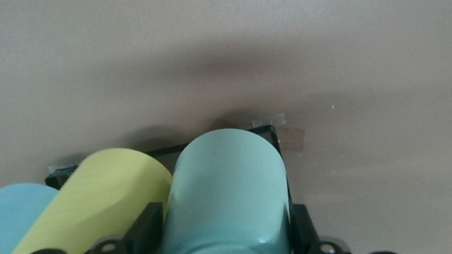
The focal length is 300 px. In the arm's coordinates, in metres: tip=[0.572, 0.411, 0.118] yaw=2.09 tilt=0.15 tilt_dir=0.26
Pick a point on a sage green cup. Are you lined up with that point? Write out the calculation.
Sage green cup: at (224, 192)
Spot straight below the gripper: (229, 217)
Error right in the image ≈ -0.001 m
Error up in the image ≈ 0.022 m
Image right, in the arm's axes = (cos(yaw), sin(yaw)) = (cos(2.09), sin(2.09)) = (-0.496, 0.868)
Image up, in the arm's axes = (-sin(yaw), cos(yaw)) = (-0.868, -0.496)
Move = error right * image right + error up * image up = -0.001 * (-0.496, 0.868) + 0.022 * (-0.868, -0.496) = (-0.019, -0.012) m
Goal = tip + move = (0.572, 0.411) + (-0.019, -0.012) = (0.553, 0.399) m
Length of the move = sqrt((-0.019)^2 + (-0.012)^2) = 0.022 m
Lined up (within 0.02 m)? 0.022 >= 0.02, so no
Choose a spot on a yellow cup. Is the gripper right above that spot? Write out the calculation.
Yellow cup: at (109, 192)
Spot straight below the gripper: (229, 217)
Error right in the image ≈ -0.068 m
Error up in the image ≈ 0.011 m
Image right, in the arm's axes = (cos(yaw), sin(yaw)) = (cos(2.09), sin(2.09)) = (-0.496, 0.868)
Image up, in the arm's axes = (-sin(yaw), cos(yaw)) = (-0.868, -0.496)
Move = error right * image right + error up * image up = -0.068 * (-0.496, 0.868) + 0.011 * (-0.868, -0.496) = (0.024, -0.064) m
Goal = tip + move = (0.572, 0.411) + (0.024, -0.064) = (0.596, 0.347) m
Length of the move = sqrt(0.024^2 + (-0.064)^2) = 0.068 m
Lined up (within 0.02 m)? 0.068 >= 0.02, so no
